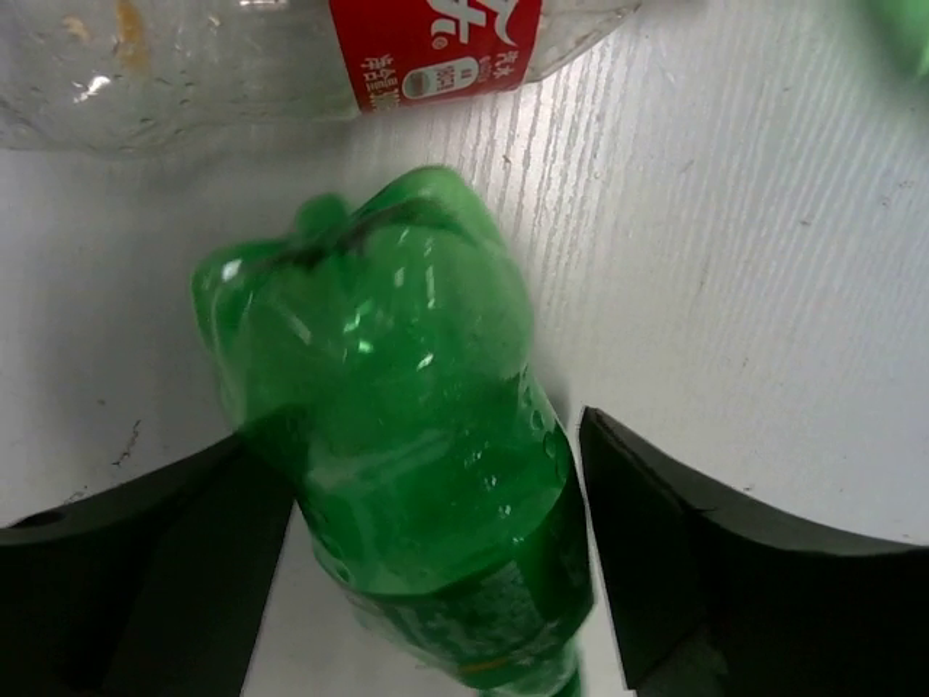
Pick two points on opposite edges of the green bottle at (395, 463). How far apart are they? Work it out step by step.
True span ≈ 5.2 cm
Edge pixels: (297, 500), (550, 407)
Apparent span = √((550 - 297)² + (500 - 407)²) = 270 px
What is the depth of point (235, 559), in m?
0.11
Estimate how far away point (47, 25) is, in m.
0.12
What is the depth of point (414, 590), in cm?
10.3
